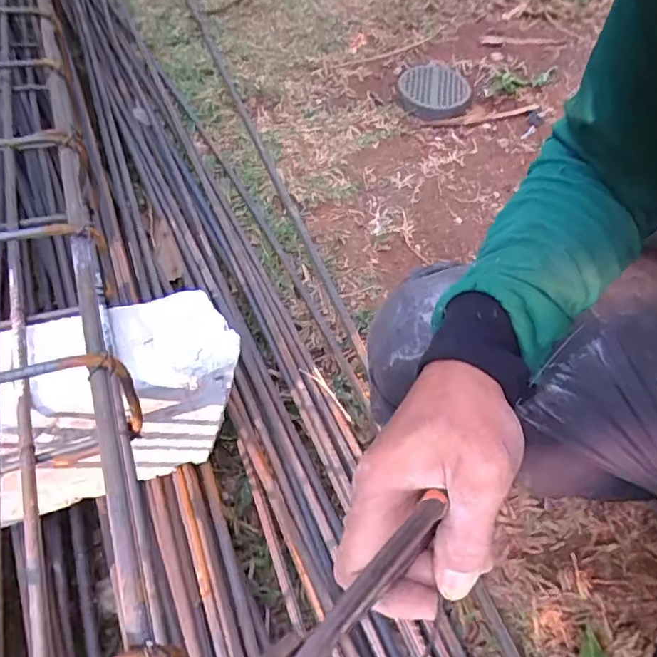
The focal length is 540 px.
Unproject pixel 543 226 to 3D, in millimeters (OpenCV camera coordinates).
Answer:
(137, -65, 343)

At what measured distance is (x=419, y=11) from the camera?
147.0cm

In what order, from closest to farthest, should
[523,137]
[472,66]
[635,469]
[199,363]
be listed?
1. [635,469]
2. [199,363]
3. [523,137]
4. [472,66]

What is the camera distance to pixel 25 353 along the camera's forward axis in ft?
1.568

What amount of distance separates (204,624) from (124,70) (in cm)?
121.1

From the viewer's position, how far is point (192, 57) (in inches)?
51.41

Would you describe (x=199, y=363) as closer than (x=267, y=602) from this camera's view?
Yes

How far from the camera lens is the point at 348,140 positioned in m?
1.149

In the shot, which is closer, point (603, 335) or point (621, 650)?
point (603, 335)

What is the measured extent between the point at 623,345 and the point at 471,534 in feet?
0.650

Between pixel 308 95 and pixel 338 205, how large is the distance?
36.7 cm

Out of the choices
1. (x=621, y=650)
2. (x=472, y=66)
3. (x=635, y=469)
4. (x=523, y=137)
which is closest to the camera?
(x=635, y=469)

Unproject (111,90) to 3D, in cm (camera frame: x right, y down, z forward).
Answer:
(-47.6, -52.1, 117.7)

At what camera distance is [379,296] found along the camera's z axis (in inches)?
35.78

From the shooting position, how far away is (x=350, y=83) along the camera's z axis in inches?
49.27

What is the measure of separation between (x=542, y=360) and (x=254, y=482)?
0.414 metres

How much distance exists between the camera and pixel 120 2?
4.735 feet

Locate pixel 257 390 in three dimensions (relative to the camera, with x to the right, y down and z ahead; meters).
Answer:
(-0.098, 0.085, 0.746)

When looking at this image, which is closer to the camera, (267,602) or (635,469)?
(635,469)

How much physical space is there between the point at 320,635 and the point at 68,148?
0.510m

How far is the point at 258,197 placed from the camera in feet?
3.370

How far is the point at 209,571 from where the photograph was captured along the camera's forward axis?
575mm

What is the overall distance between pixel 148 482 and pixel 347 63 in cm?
109.4
